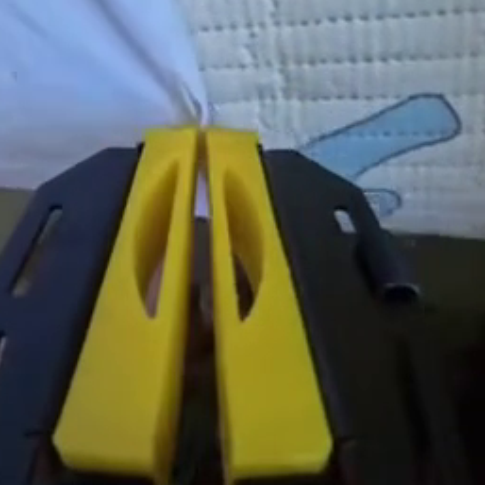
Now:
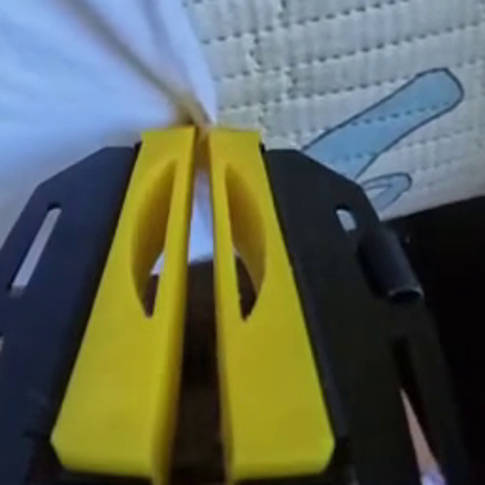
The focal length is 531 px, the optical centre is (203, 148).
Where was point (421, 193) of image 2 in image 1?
[416, 216]
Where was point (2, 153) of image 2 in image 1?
[40, 86]
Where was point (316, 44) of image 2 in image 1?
[305, 47]
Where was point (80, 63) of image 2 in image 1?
[98, 26]
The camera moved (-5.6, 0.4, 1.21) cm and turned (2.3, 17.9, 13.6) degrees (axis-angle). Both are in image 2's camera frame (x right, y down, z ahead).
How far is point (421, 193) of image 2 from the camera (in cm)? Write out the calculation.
Match in image 1: (416, 216)
Lens distortion: too large to triangulate
Depth by eye ≈ 17.9 cm
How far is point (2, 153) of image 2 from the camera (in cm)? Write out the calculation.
Match in image 1: (40, 86)
Lens distortion: too large to triangulate
Depth by eye ≈ 14.1 cm
